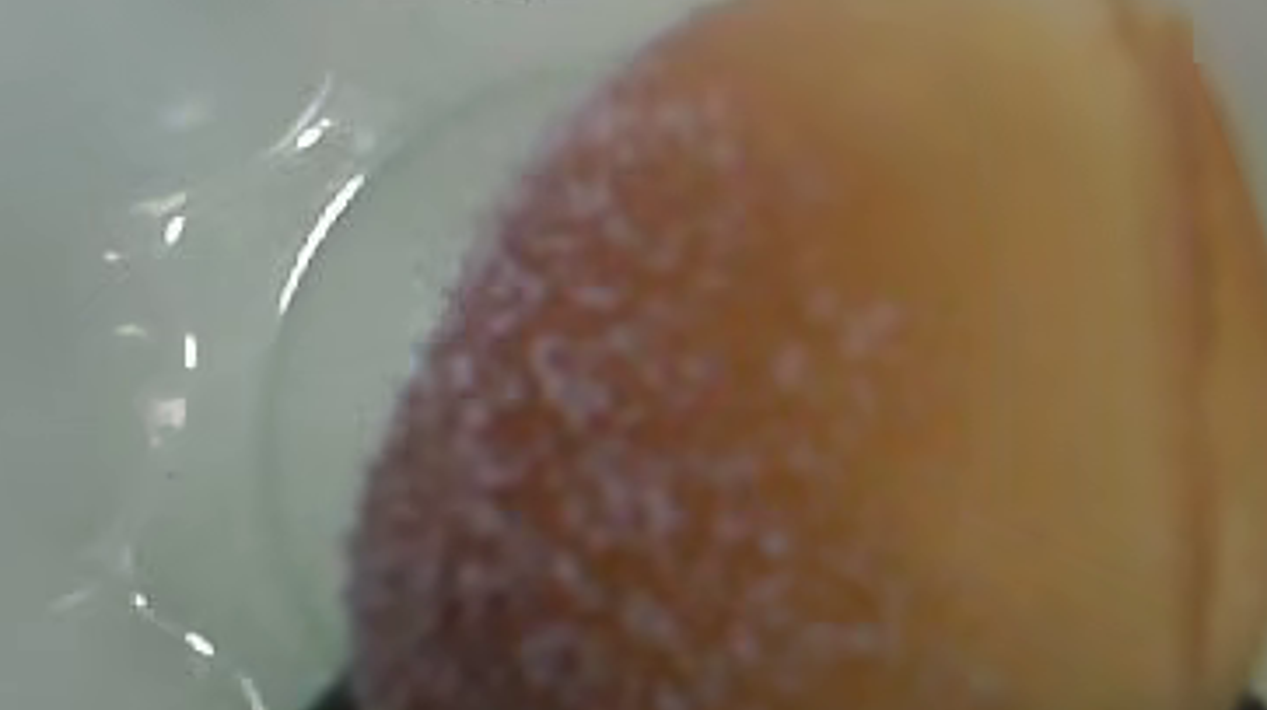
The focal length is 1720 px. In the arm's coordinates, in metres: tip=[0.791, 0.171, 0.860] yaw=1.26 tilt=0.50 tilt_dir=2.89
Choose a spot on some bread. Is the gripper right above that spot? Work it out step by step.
Bread: pixel (827, 519)
Spot straight below the gripper: (783, 627)
Error right in the image ≈ 0.003 m
Error up in the image ≈ 0.011 m
Image right, in the arm's axes = (cos(yaw), sin(yaw)) = (cos(1.26), sin(1.26)) = (0.306, 0.952)
Image up, in the arm's axes = (-sin(yaw), cos(yaw)) = (-0.952, 0.306)
Move = error right × image right + error up × image up = 0.003 × (0.306, 0.952) + 0.011 × (-0.952, 0.306) = (-0.010, 0.006) m
Target = tip + move = (0.791, 0.171) + (-0.010, 0.006) = (0.781, 0.177) m
Length of the move = √((-0.010)² + 0.006²) = 0.012 m
Lined up (within 0.02 m)? 0.012 < 0.02, so yes
